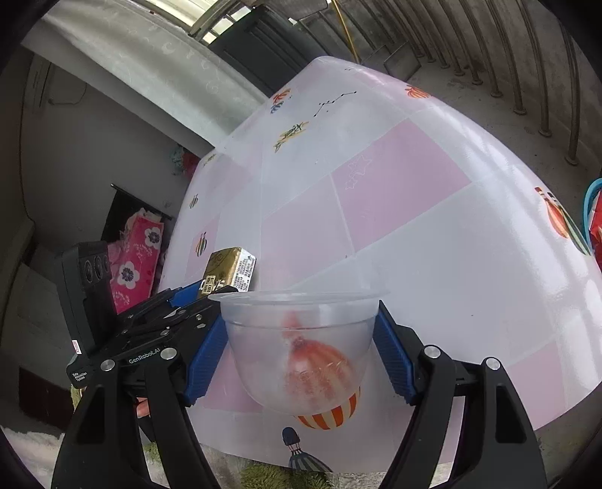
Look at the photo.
1. the depth at point (x=475, y=245)? (Unit: centimeters) Tell me briefly.
Along the camera's viewing axis, point (x=475, y=245) is 9.9 cm out.
2. need distance point (x=475, y=245) to point (x=463, y=183)
(Unit: centimeters) Tell me briefly.
The 3D distance between point (x=475, y=245) and point (x=463, y=183) comes to 4.3 cm.
3. what is the distance from camera to point (x=161, y=256) minus the distance to point (x=202, y=425)
(Unit: centimeters) Tell me briefly.
The distance from the camera to point (x=161, y=256) exceeds that to point (x=202, y=425) by 190.1 cm.
4. Where along the depth axis is point (x=316, y=165), counting from the camera? (Unit: centimeters) Tell me briefly.
The distance between the lens and point (x=316, y=165) is 23.1 cm.
5. For the log: distance between point (x=375, y=404) and point (x=316, y=165)? (Unit: centimeters) Tell me briefly.
As the crow flies, point (x=375, y=404) to point (x=316, y=165) is 21.6 cm.
